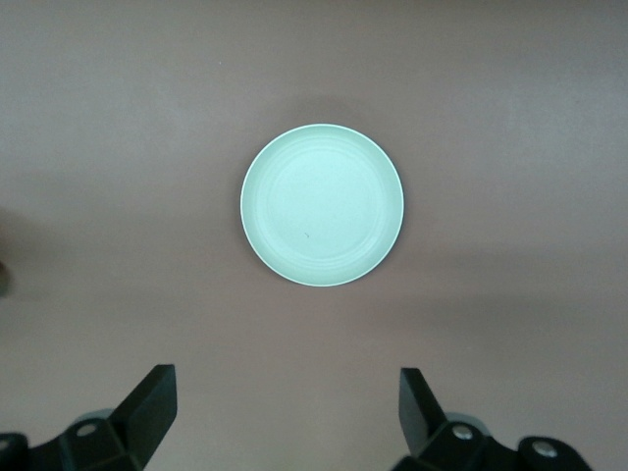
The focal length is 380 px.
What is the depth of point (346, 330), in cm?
57.7
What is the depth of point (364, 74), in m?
0.515
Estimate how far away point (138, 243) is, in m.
0.567
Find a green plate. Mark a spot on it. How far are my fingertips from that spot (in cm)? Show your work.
Where the fingertips would meet: at (291, 375), depth ≈ 16.4 cm
Green plate: at (321, 201), depth ≈ 54.6 cm
Ahead = object depth - fingertip depth = 54.6 - 16.4 = 38.2 cm
Right of the fingertips ≈ 1.8 cm
Down from the fingertips ≈ -11.0 cm
Straight-line distance = √(ahead² + right² + down²) = √(38.2² + 1.8² + (-11.0)²) = 39.8 cm
